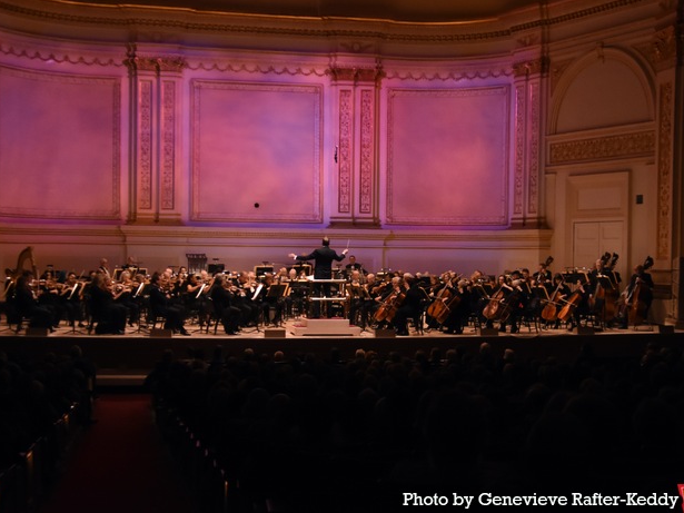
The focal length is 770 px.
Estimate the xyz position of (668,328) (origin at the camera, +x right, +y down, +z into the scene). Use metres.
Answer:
(5.47, 1.21, 12.88)

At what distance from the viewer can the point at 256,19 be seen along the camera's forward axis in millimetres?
19373

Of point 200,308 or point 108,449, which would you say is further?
point 200,308

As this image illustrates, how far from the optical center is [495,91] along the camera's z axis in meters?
19.9

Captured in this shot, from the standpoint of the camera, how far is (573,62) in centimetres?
1815

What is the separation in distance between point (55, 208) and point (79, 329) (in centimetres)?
628

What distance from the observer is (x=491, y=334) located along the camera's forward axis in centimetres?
1245

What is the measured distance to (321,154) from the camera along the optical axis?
20.1 meters

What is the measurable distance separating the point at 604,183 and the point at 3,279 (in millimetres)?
13969

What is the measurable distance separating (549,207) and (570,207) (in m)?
0.49

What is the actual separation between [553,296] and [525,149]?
248 inches

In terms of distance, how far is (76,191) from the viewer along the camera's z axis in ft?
62.6

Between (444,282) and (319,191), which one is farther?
(319,191)

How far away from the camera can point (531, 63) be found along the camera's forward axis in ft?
62.2

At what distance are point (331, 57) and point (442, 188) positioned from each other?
4.42 meters

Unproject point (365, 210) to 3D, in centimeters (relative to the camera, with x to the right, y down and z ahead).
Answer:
(60, -117, 1980)

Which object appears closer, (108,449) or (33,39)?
(108,449)

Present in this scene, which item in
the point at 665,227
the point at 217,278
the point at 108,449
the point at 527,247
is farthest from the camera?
the point at 527,247

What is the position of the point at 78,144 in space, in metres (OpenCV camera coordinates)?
(-6.53, -2.78, 19.10)

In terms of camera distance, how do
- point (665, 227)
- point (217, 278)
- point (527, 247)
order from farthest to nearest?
1. point (527, 247)
2. point (665, 227)
3. point (217, 278)

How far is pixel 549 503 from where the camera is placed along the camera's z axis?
2.79 meters

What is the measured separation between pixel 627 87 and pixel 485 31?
4.29 metres

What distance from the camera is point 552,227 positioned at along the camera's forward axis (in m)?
18.7
